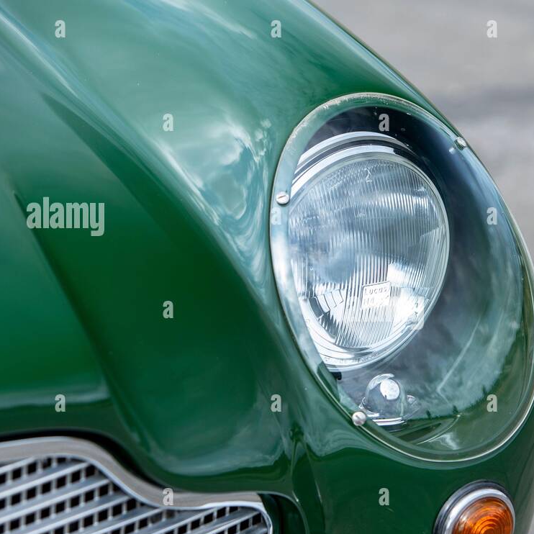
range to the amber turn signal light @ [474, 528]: 1.2m
